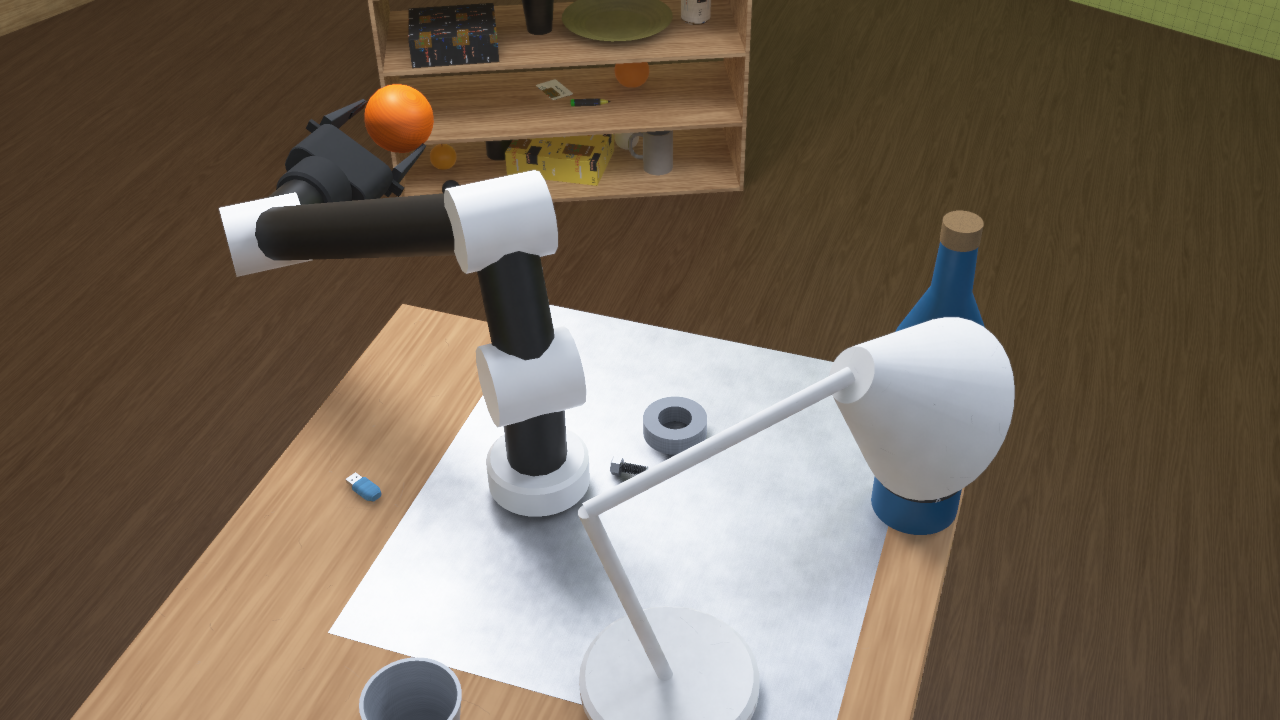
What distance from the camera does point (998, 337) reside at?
2.644m

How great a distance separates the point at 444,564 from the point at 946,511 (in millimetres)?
434

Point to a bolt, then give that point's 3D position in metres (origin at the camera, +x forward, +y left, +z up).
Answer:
(625, 467), at (1.201, 0.013, -0.098)

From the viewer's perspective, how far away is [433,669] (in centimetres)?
95.8

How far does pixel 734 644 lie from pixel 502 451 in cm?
28.4

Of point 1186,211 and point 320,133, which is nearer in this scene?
point 320,133

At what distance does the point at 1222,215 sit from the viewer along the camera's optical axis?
2970mm

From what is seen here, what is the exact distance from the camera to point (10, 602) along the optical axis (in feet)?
7.041

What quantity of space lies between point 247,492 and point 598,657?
1462 millimetres

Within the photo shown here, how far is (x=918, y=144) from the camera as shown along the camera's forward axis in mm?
3223

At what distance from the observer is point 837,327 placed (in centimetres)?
267.4

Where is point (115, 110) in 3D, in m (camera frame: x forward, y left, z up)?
(3.398, 1.351, 0.642)

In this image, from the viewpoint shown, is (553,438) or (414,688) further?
(553,438)

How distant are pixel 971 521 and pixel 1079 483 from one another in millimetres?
226

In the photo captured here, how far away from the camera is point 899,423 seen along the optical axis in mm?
883

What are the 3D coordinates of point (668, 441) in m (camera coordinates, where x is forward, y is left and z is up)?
(1.219, -0.026, -0.075)

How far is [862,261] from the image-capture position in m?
2.849

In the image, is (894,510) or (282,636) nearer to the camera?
(282,636)
